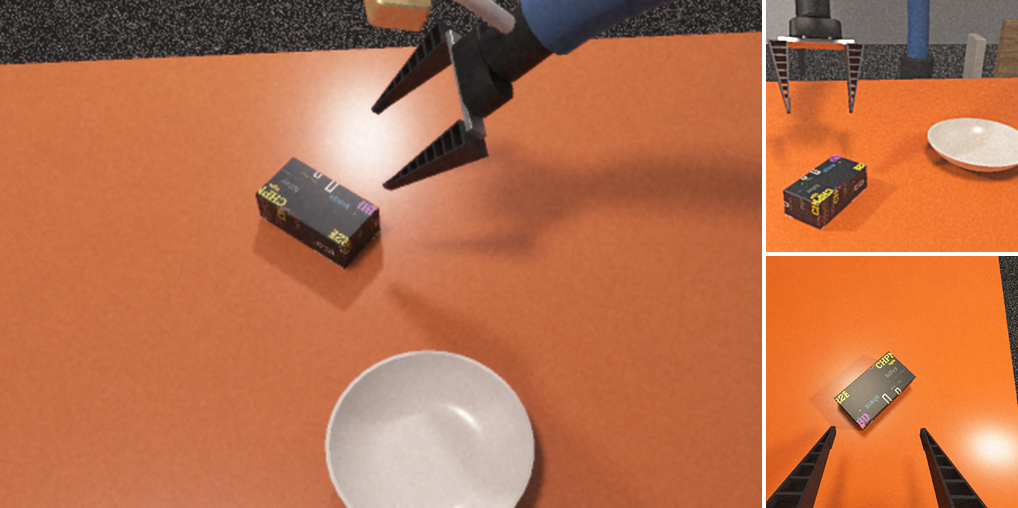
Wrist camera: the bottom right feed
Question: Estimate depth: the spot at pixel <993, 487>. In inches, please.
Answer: 10.0 in

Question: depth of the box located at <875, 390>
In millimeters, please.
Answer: 237 mm

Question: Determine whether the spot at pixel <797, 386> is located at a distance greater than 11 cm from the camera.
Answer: yes

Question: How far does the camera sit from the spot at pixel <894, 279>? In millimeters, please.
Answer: 349 mm

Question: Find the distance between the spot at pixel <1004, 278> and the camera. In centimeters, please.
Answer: 174.1 cm

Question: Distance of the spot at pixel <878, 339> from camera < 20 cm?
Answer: no

